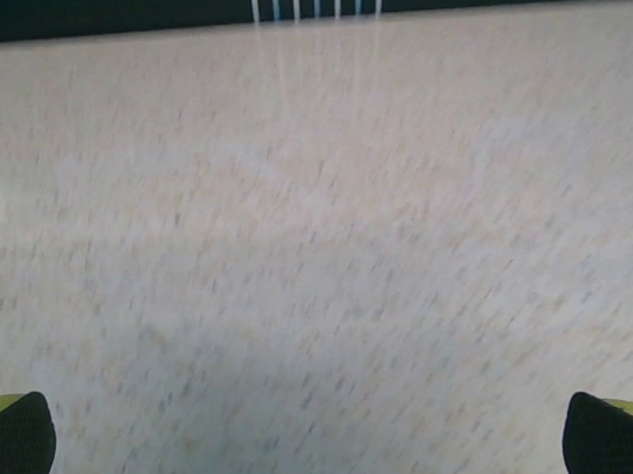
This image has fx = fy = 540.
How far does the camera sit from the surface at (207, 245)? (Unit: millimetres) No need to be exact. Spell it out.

Two hundred ninety-three millimetres

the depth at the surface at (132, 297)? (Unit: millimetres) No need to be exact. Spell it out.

Two hundred seventy millimetres

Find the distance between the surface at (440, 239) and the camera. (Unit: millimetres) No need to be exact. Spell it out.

Two hundred ninety millimetres

